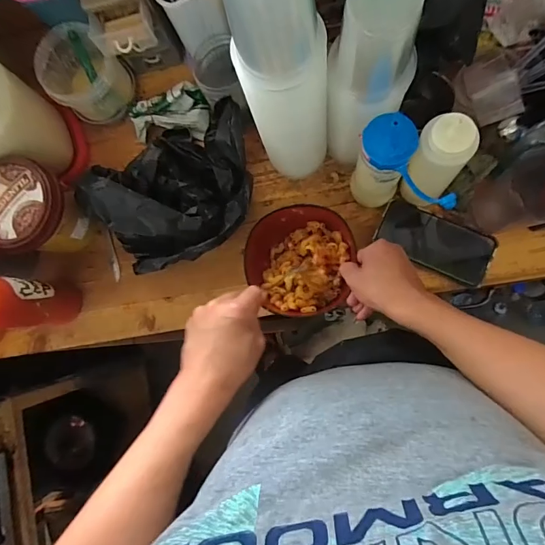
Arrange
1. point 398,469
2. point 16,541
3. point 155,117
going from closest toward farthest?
1. point 398,469
2. point 155,117
3. point 16,541

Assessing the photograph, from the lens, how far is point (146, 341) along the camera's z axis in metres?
0.65

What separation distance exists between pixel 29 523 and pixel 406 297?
0.87 metres

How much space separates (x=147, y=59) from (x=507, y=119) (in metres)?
0.54

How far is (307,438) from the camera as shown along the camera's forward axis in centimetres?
28.2

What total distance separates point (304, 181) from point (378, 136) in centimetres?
19.8

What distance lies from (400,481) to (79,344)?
0.56 metres

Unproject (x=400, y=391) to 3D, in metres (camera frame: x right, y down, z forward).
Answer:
(0.104, 0.097, 0.316)

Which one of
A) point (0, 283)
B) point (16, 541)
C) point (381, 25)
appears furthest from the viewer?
point (16, 541)

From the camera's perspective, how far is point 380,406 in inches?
11.70

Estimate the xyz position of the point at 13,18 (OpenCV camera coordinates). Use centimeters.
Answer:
(-47.1, -46.2, 70.8)

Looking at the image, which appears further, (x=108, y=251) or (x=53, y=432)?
(x=53, y=432)

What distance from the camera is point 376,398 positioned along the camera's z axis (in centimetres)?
30.7

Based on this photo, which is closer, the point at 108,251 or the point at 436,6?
the point at 436,6

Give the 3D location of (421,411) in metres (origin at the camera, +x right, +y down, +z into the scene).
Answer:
(0.111, 0.104, 0.290)

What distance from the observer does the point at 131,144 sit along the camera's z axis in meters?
0.67

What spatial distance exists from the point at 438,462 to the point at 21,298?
51.2 cm

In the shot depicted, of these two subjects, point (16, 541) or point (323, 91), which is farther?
point (16, 541)

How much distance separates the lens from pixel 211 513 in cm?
23.2

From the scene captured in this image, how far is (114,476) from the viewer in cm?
35.1

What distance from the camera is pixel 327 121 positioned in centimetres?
51.6

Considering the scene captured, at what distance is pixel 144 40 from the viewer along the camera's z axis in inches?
21.40

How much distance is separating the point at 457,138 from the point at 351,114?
13.0cm
